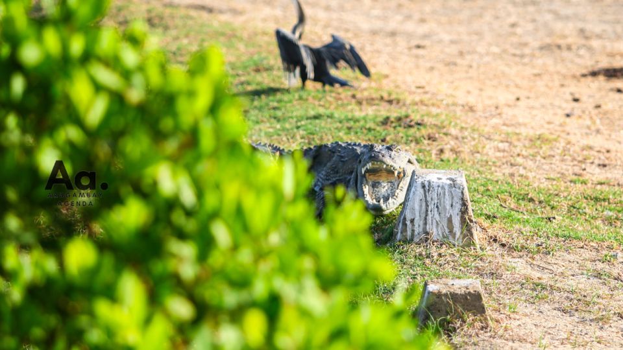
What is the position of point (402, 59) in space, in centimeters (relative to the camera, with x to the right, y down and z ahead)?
(160, -202, 2423)

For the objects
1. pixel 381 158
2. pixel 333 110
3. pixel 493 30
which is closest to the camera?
pixel 381 158

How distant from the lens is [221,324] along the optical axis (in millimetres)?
2902

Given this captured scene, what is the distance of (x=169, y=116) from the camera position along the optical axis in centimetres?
320

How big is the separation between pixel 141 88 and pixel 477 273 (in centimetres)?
614

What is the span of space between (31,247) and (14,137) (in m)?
0.79

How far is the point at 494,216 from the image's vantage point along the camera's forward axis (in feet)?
37.0

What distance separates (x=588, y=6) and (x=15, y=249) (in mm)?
28477

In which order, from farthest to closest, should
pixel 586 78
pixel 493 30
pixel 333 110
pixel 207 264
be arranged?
pixel 493 30, pixel 586 78, pixel 333 110, pixel 207 264

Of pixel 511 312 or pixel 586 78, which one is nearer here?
pixel 511 312

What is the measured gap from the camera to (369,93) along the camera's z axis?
774 inches

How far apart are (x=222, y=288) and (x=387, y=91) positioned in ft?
55.9

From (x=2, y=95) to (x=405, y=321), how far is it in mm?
1162

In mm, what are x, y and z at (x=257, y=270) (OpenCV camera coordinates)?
(-114, 204, 2945)

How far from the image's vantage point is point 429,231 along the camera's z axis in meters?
9.84

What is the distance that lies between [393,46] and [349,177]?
1503cm

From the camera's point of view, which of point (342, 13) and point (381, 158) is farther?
point (342, 13)

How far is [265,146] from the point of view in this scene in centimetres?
1208

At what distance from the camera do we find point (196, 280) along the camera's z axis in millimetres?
3021

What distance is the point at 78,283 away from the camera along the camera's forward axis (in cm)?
290

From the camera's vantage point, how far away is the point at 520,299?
8586 millimetres

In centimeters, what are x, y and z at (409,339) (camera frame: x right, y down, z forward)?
(24, 41, 345)

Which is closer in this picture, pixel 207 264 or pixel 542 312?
pixel 207 264
